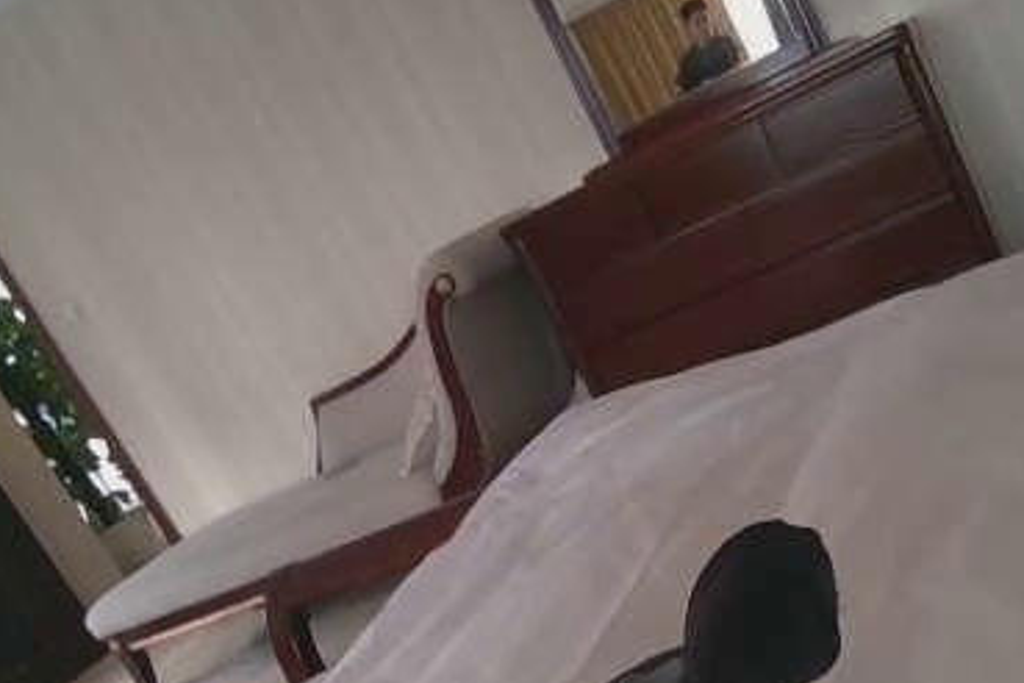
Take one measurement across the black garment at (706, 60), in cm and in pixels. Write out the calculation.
Physical size: about 18.6 cm
Opposite edges: (678, 74), (738, 45)
Size in the image = sqrt((738 - 678)^2 + (74 - 45)^2) = 67 px
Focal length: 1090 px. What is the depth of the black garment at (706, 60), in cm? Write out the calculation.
Distance from the camera = focal length * physical size / size in the image = 1090 * 18.6 / 67 = 302.6 cm
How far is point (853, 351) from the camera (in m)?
1.116
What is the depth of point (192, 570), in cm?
344.1
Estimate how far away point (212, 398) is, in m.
4.020
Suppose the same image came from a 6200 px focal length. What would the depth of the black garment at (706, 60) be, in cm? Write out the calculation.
Distance from the camera = focal length * physical size / size in the image = 6200 * 18.6 / 67 = 1721.2 cm
